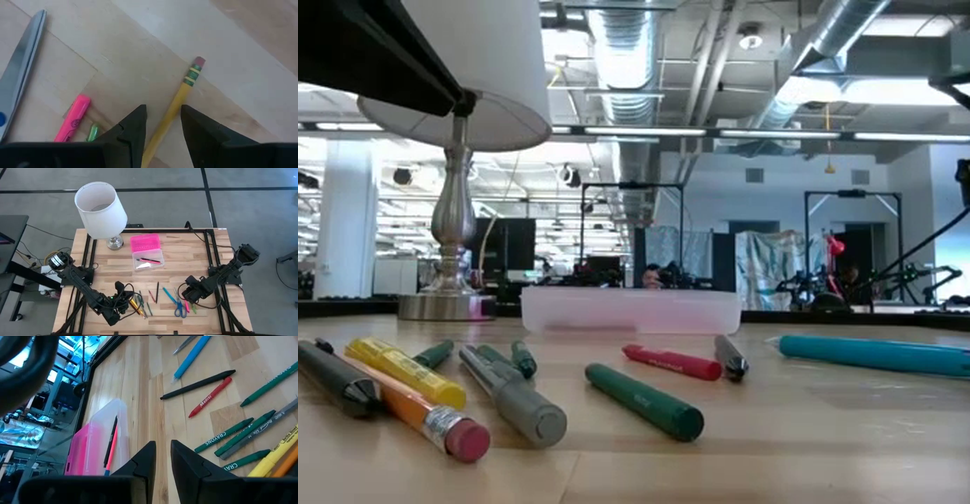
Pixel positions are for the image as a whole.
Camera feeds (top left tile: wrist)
Does the pink highlighter at (x=72, y=123) appear on the left or right relative to the tool tip? Return JSON.
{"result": "left"}
Does the end effector need a leftward or rightward shift to align with the yellow pencil at (x=179, y=100)? Return JSON.
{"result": "right"}
Let me know the depth of the yellow pencil at (x=179, y=100). Use m. Return JSON.
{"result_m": 0.107}
